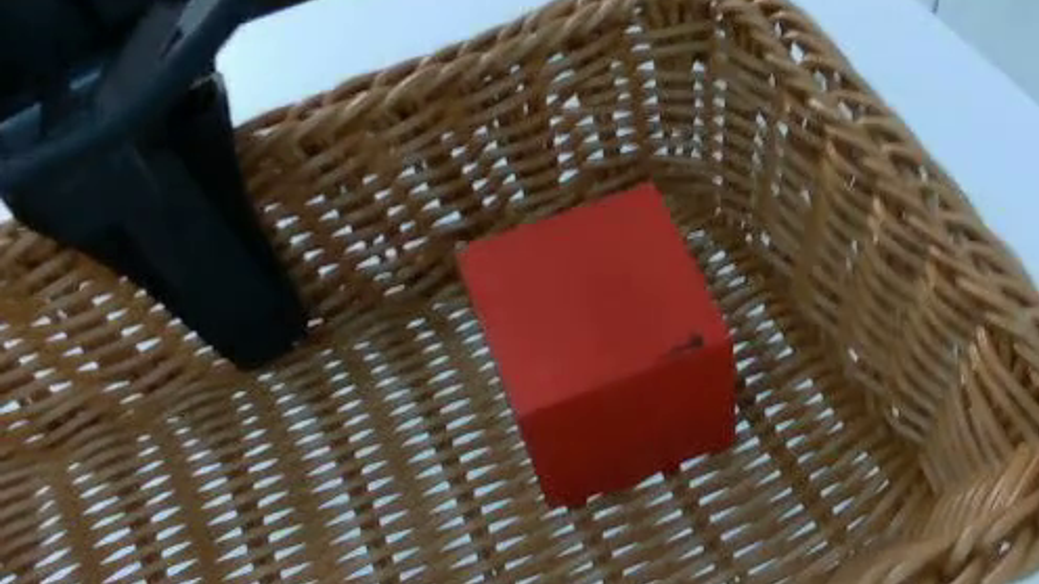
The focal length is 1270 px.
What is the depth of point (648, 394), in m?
0.291
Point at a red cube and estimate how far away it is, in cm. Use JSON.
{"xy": [602, 340], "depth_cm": 28.5}
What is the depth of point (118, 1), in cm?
28.1
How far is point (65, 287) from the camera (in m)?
0.326
